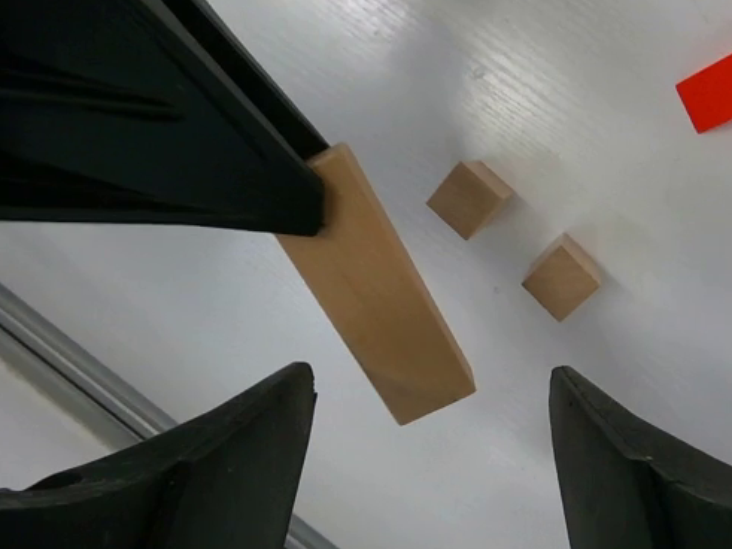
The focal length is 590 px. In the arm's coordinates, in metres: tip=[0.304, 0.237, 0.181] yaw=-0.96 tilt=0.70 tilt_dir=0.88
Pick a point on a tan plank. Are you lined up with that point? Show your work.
Tan plank: pixel (377, 299)
Spot straight below the gripper: (436, 367)
Error right in the picture ≈ -0.013 m
Error up in the picture ≈ 0.020 m
Picture right, in the arm's axes = (cos(yaw), sin(yaw)) = (cos(-0.96), sin(-0.96)) = (0.574, -0.819)
Picture up, in the arm's axes = (-sin(yaw), cos(yaw)) = (0.819, 0.574)
Move = error right × picture right + error up × picture up = -0.013 × (0.574, -0.819) + 0.020 × (0.819, 0.574) = (0.009, 0.022) m
New position = tip + move = (0.304, 0.237) + (0.009, 0.022) = (0.313, 0.259) m
Length of the move = √(0.009² + 0.022²) = 0.024 m
Lined up (within 0.02 m)? 0.024 ≥ 0.02, so no
